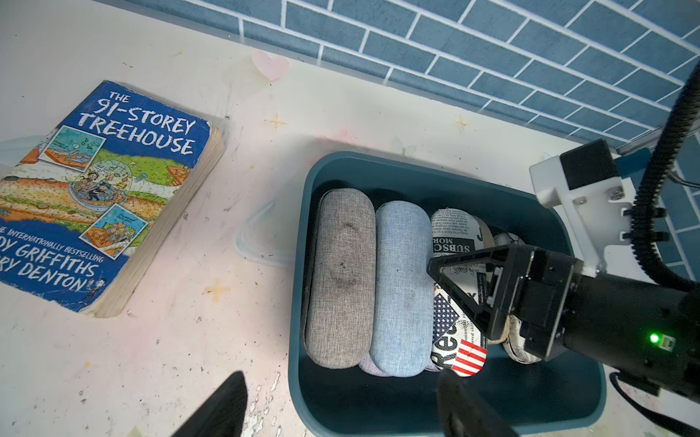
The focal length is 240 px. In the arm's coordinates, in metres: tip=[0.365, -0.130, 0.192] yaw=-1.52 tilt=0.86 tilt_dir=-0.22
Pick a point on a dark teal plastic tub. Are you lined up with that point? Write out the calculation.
Dark teal plastic tub: at (548, 396)
Spot straight below the gripper: (300, 349)
Offset right in the picture ≈ 0.297 m
Offset up in the picture ≈ -0.056 m
Picture right, in the arm's axes = (cos(yaw), sin(yaw)) = (cos(-1.52), sin(-1.52)) = (0.051, -0.999)
Picture up, in the arm's axes = (-sin(yaw), cos(yaw)) = (0.999, 0.051)
Move = offset right × picture right + offset up × picture up = 0.297 × (0.051, -0.999) + (-0.056) × (0.999, 0.051) = (-0.041, -0.300) m
New position = tip + move = (0.365, -0.130) + (-0.041, -0.300) = (0.324, -0.430) m
Length of the move = √((-0.041)² + (-0.300)²) = 0.303 m
Lined up (within 0.02 m)? 0.303 ≥ 0.02, so no
